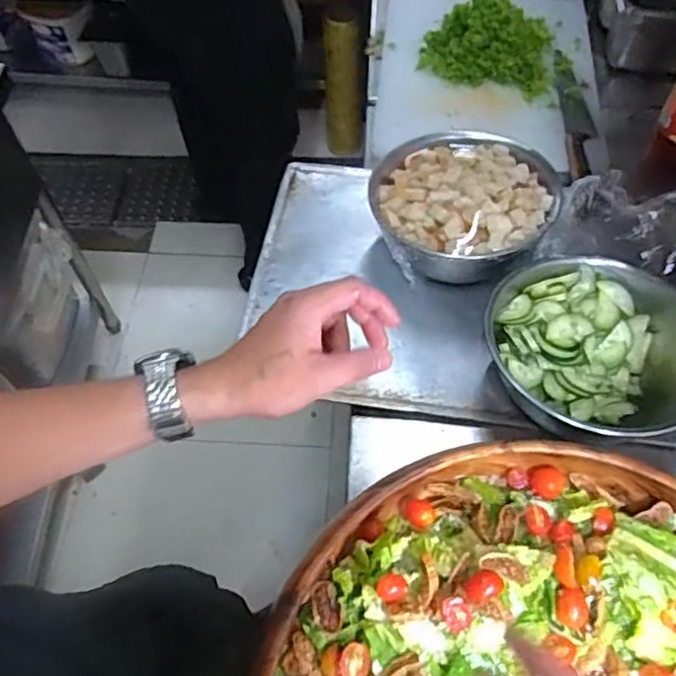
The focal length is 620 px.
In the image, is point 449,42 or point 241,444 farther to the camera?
point 241,444

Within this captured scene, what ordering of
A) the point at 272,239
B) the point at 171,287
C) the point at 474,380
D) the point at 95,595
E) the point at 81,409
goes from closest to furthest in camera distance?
the point at 81,409, the point at 95,595, the point at 474,380, the point at 272,239, the point at 171,287

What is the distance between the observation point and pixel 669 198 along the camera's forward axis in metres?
0.628

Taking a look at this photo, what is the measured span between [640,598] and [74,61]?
2314 millimetres

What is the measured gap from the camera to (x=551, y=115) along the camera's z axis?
2.754 feet

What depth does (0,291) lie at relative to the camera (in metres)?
1.262

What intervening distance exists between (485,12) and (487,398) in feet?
1.883

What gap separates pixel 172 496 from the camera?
1482mm

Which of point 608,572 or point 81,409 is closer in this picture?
point 81,409

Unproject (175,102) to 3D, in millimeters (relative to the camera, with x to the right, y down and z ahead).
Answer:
(-580, -841, 2200)

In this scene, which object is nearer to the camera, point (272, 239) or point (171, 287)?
point (272, 239)

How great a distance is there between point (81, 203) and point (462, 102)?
1469 mm

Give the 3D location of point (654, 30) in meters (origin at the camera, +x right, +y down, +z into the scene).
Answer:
(0.427, -0.415, 0.831)

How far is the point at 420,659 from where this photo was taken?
41.3 centimetres

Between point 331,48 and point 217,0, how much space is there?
0.395 meters

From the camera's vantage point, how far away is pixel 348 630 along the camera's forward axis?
0.437m

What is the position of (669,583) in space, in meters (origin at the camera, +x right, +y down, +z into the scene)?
(0.229, 0.169, 0.425)

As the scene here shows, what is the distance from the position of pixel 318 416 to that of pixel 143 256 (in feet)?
2.498

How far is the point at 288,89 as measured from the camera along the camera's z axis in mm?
2097

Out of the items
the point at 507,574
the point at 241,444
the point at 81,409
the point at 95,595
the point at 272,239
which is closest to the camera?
the point at 81,409

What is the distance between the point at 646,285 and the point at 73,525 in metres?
1.338

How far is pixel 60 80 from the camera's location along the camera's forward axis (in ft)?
7.096

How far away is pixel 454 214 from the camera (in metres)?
0.614
